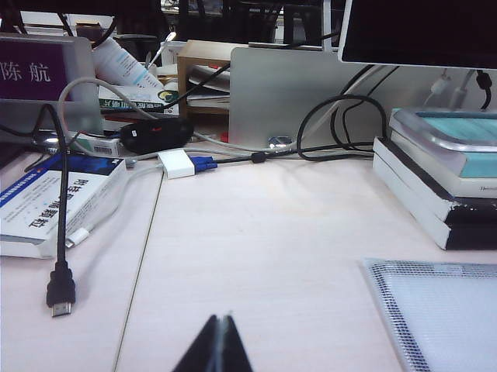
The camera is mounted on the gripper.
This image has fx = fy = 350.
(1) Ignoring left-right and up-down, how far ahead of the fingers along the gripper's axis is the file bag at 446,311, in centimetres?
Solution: 15.4
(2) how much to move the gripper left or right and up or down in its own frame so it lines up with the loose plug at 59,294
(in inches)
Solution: left by 5.8; down by 5.2
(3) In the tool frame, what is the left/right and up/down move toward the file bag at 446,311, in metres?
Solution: right by 0.174; down by 0.164
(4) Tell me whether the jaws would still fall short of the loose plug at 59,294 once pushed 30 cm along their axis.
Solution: No.
